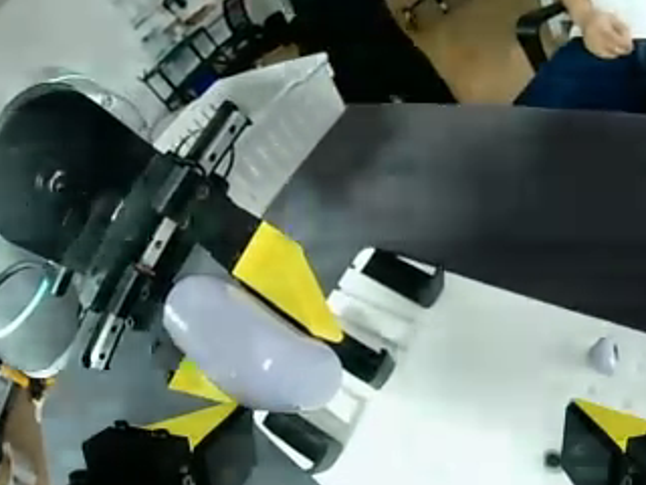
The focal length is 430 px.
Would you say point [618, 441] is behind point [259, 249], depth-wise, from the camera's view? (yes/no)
No.

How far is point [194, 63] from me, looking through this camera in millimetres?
3852 millimeters.

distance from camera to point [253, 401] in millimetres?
113 millimeters.

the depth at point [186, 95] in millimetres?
3675 millimeters.

